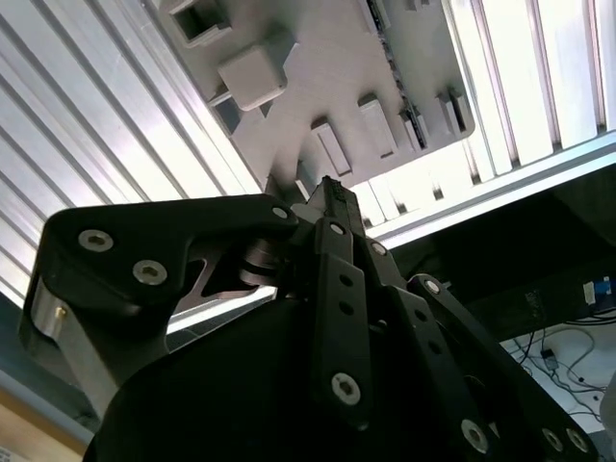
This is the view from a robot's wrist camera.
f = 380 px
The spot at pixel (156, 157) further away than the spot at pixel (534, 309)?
No
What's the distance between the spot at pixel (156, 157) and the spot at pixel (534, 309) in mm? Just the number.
1139
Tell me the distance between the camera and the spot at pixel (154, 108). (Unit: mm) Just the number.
354
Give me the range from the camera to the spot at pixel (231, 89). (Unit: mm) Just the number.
206
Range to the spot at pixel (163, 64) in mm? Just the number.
333
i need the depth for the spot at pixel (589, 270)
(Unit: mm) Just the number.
1014
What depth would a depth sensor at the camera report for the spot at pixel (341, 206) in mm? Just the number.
147
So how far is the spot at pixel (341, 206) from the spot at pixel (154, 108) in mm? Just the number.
279
